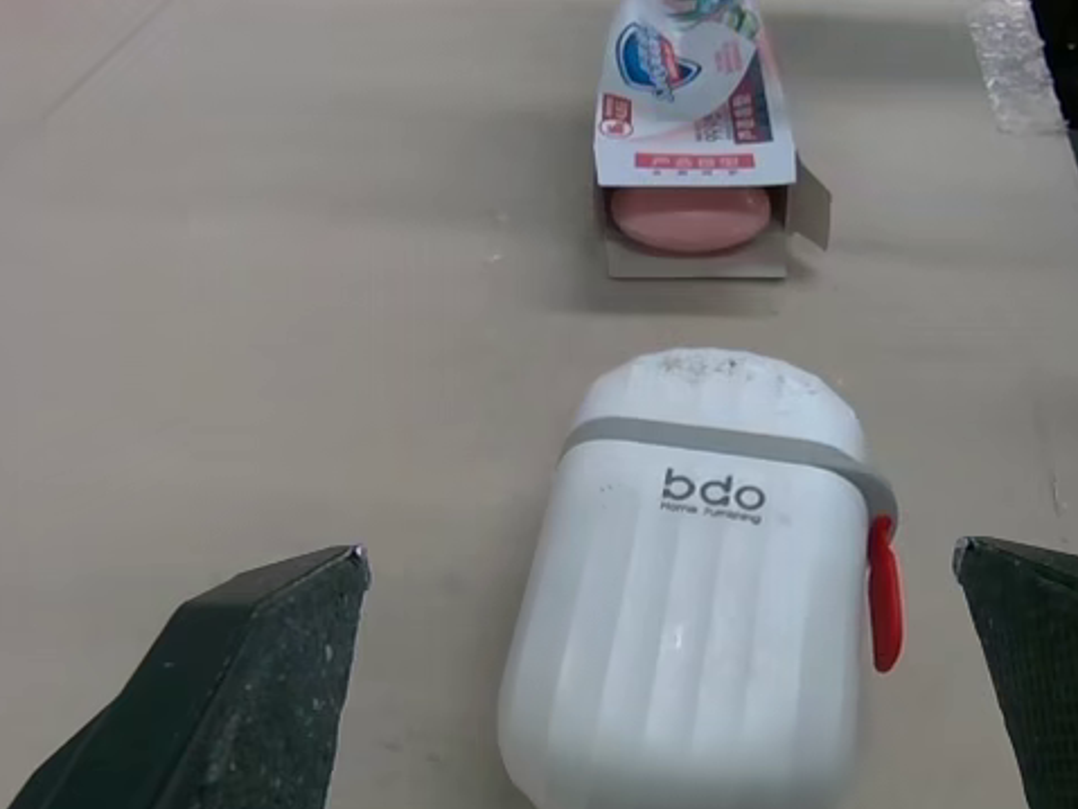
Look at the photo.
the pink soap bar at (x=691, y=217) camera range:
26 centimeters
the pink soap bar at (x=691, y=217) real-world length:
5 centimeters
